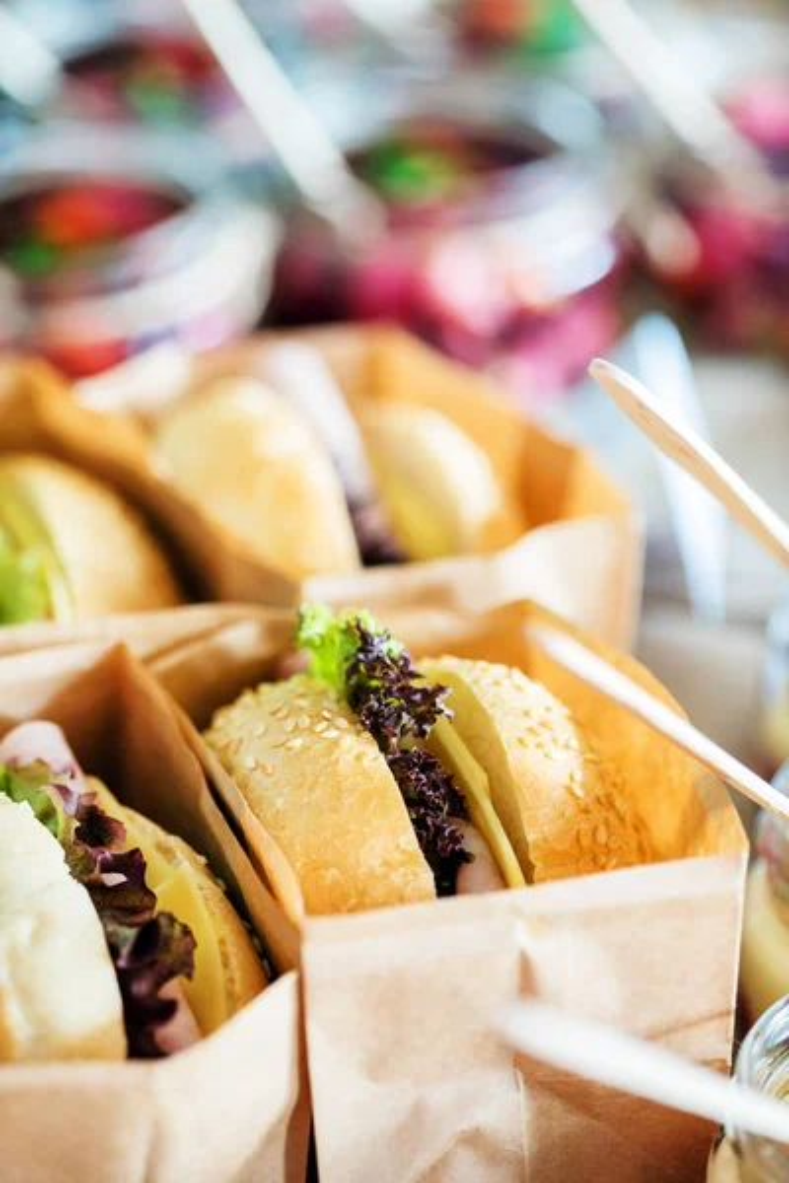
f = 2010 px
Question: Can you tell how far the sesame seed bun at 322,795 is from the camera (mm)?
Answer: 437 millimeters

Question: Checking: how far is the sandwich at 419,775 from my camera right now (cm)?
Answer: 44.3 centimeters

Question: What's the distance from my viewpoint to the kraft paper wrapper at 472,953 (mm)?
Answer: 398 millimeters

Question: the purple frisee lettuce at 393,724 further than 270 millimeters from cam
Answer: yes

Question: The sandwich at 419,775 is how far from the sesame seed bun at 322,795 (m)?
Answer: 0.022 meters

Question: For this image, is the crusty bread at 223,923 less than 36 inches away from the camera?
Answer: yes

